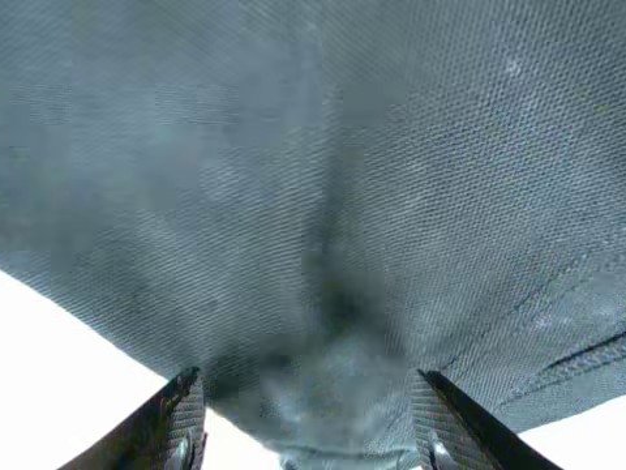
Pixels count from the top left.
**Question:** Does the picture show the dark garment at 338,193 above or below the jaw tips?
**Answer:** above

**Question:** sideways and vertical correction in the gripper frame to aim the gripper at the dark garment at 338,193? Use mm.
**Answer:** 4 to the right, 44 up

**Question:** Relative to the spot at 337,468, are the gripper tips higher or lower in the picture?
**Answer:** higher

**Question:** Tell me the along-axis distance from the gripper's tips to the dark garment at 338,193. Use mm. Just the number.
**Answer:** 7

